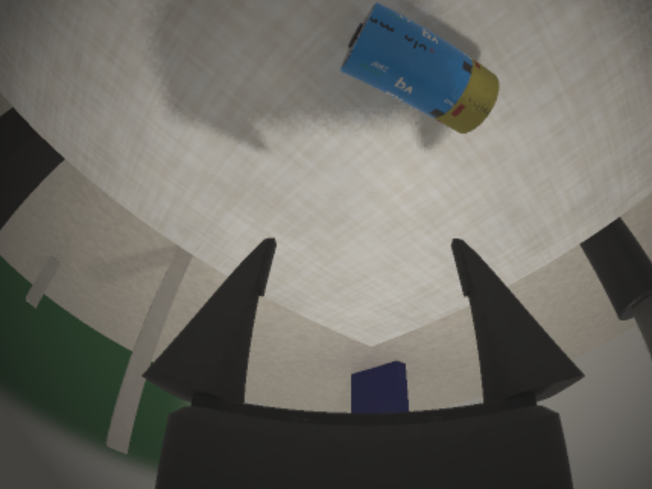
| the battery offset from gripper (L/R) (millimeters; count right as positive) | 22 |
| remaining TCP advance to the battery (millimeters) | 17 |
| TCP to the spot at pixel x=332, y=91 along tool axis (millimeters) | 49 |
| the spot at pixel x=300, y=208 left/right of gripper | left |
| axial distance tip to the spot at pixel x=300, y=208 (millimeters) | 49 |
